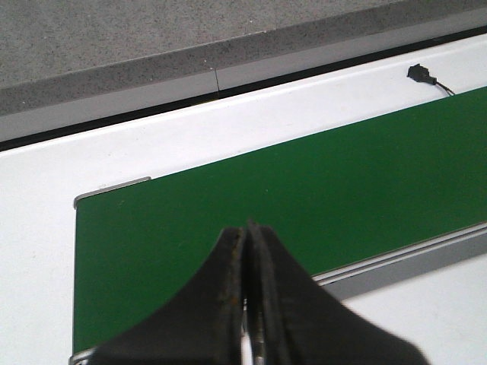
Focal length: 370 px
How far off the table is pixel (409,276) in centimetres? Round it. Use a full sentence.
Relative to the table, the height of pixel (409,276) is 0 centimetres.

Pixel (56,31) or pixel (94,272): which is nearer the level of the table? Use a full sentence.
Of pixel (56,31) and pixel (94,272), pixel (94,272) is lower.

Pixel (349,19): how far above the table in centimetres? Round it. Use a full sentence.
Measured up from the table, pixel (349,19) is at 8 centimetres.

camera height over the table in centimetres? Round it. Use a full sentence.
The camera is 35 centimetres above the table.

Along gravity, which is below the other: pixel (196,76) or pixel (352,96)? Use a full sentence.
The one that's lower is pixel (352,96).

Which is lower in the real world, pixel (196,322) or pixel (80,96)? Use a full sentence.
The one that's lower is pixel (80,96).

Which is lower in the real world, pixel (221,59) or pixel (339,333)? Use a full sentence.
The one that's lower is pixel (221,59).

